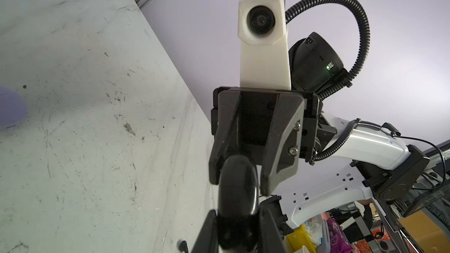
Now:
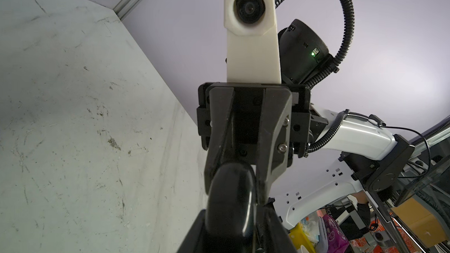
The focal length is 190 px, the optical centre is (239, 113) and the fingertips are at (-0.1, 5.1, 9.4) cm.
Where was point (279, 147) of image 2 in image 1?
[290, 150]
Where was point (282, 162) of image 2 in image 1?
[292, 164]
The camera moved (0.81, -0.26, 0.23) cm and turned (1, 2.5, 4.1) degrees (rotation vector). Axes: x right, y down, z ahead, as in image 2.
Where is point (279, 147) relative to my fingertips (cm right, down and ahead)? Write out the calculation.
Match in image 1: (290, 150)
Lens distortion: small
Corrected for the turn = (290, 150) rotated by (-1, -2.5, -4.1) degrees = (284, 150)
Disparity in x = 284 - 279 = 5 px, too small to triangulate
Depth by eye ≈ 15.1 cm
Right of the camera = (x - centre x) × depth / focal length = (279 - 239) × 15.1 / 190 = 3.2 cm
Down from the camera = (y - centre y) × depth / focal length = (147 - 113) × 15.1 / 190 = 2.7 cm
From the fingertips = (right, down, depth) - fingertips = (3.2, 2.7, 15.1) - (-0.1, 5.1, 9.4) = (3.3, -2.4, 5.7) cm
Between the fingers? no
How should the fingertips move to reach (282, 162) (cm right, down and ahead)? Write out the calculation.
Match in image 1: (292, 164)
Lens distortion: small
Corrected for the turn = (292, 164) rotated by (-1, -2.5, -4.1) degrees = (287, 163)
Disparity in x = 287 - 282 = 5 px, too small to triangulate
Depth by eye ≈ 15.1 cm
Right of the camera ≈ 3.5 cm
Down from the camera ≈ 3.7 cm
From the fingertips = (right, down, depth) - fingertips = (3.5, 3.7, 15.1) - (-0.1, 5.1, 9.4) = (3.6, -1.4, 5.7) cm
Between the fingers? no
